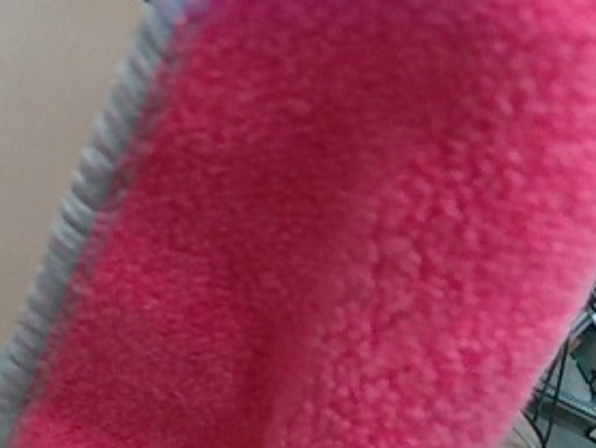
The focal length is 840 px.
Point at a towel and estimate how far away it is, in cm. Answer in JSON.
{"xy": [437, 26], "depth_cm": 10.9}
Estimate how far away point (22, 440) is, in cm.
14.9
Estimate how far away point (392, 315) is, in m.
0.12
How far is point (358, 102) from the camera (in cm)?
11.7
